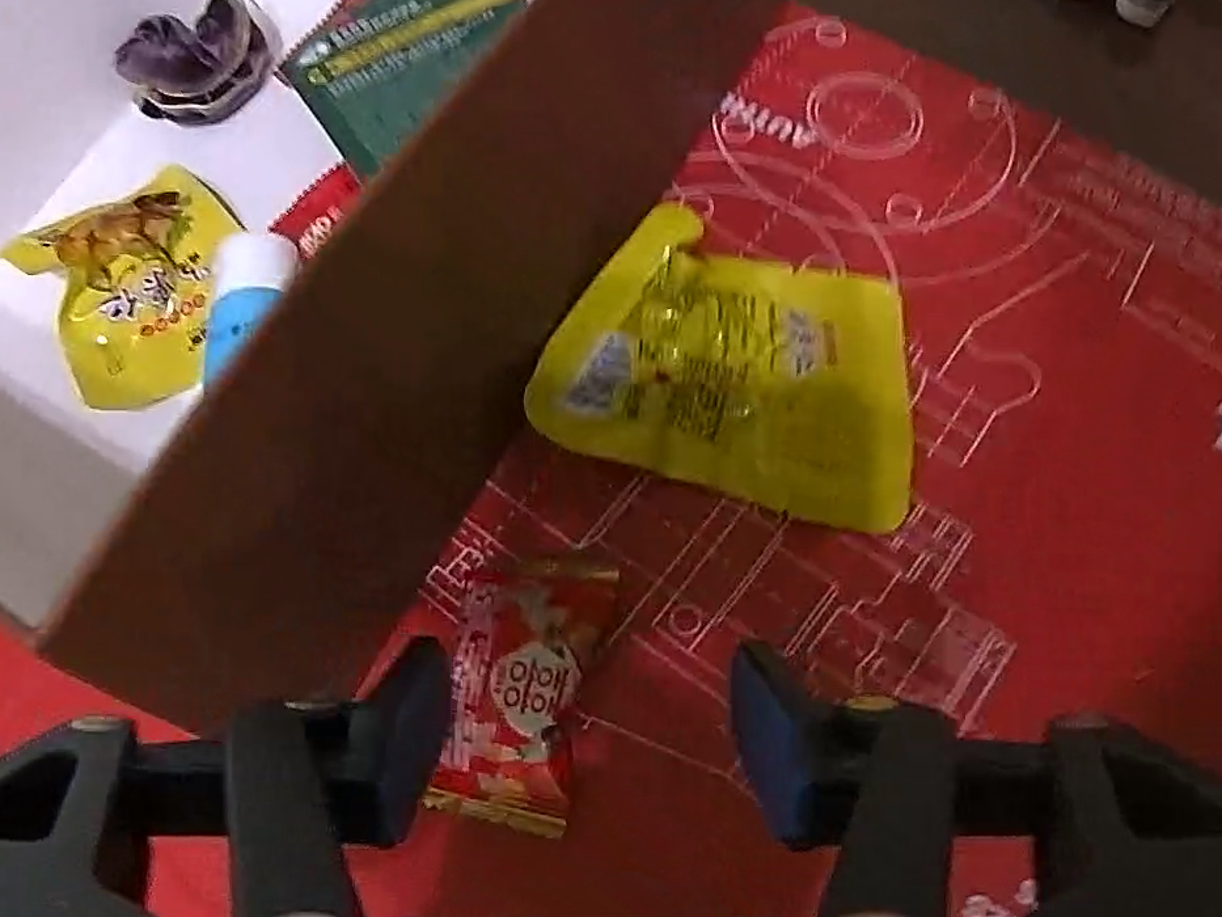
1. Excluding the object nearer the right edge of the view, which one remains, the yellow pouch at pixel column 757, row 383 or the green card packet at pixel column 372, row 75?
The green card packet.
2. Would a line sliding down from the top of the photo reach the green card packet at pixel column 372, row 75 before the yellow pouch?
Yes.
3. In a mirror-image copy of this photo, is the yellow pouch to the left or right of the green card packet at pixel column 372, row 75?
Left.
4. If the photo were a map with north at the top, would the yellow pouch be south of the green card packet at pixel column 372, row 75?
Yes.
